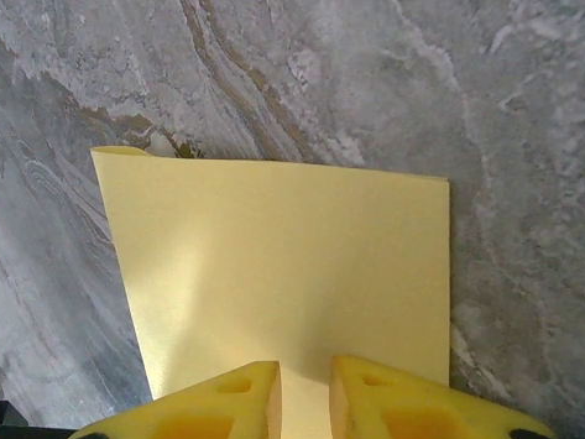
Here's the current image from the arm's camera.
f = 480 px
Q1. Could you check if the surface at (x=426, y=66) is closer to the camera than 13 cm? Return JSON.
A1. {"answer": true}

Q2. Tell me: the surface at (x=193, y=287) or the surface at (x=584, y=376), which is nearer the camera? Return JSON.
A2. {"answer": "surface at (x=584, y=376)"}

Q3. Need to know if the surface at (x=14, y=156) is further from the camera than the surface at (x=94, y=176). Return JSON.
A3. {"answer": true}

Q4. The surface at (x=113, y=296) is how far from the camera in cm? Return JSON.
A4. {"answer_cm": 16.4}

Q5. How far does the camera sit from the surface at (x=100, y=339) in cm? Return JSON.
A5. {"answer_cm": 18.5}

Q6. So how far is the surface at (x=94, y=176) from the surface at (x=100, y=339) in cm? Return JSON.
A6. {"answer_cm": 7.1}

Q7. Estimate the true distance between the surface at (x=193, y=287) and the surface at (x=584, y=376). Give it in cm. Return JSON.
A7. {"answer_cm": 8.4}

